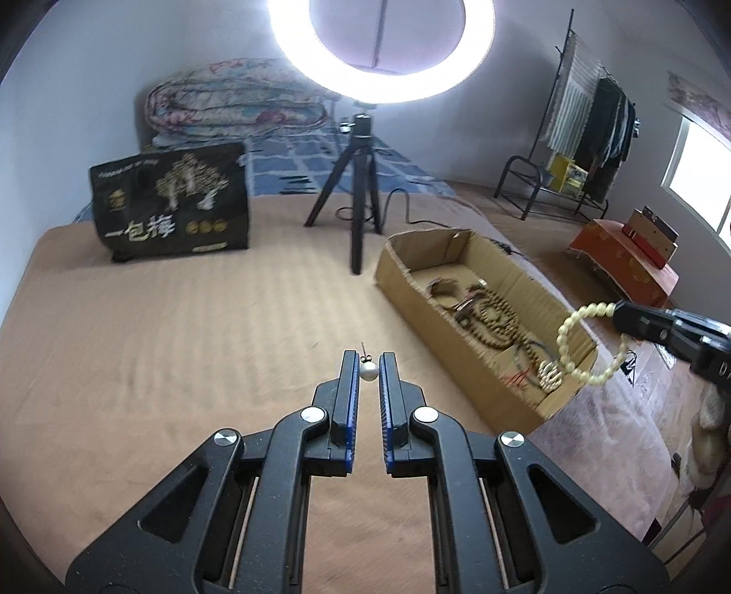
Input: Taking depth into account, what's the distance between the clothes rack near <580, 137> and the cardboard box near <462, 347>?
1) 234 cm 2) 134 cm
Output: 1
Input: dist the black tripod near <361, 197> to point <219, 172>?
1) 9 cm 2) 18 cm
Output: 2
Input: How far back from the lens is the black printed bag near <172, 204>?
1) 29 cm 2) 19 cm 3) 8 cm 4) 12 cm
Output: 1
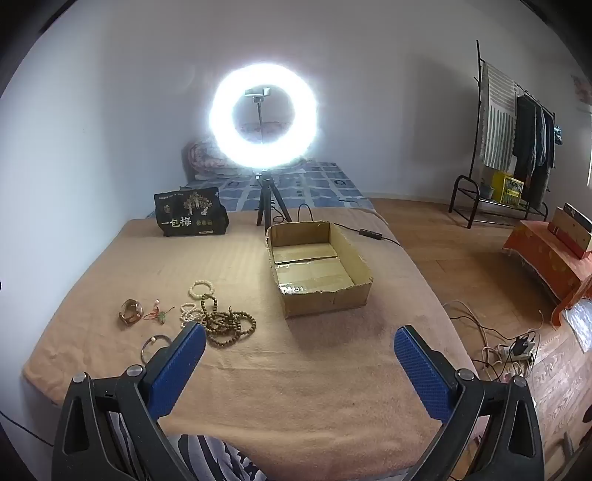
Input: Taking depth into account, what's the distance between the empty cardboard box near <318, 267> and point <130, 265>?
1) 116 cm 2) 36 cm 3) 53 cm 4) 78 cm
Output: 3
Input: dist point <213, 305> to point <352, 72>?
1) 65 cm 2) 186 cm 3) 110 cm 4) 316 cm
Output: 2
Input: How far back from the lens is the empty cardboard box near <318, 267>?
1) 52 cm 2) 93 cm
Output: 1
